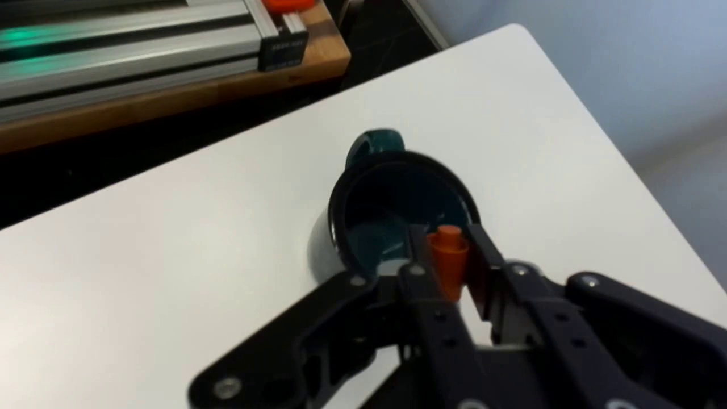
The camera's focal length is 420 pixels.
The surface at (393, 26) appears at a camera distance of 57.3 in.
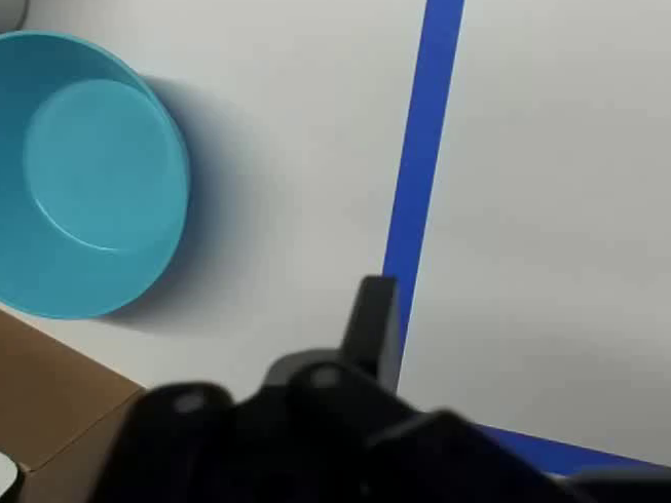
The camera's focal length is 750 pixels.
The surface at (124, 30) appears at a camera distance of 20.4 in.
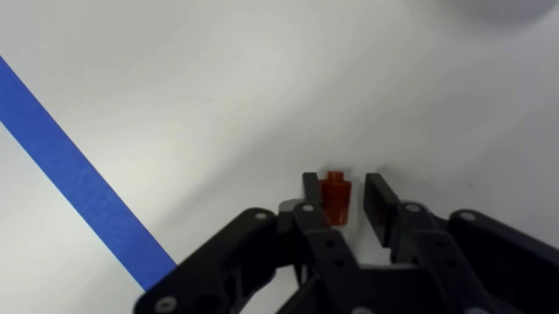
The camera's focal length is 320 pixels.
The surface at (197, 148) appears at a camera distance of 7.2 in.
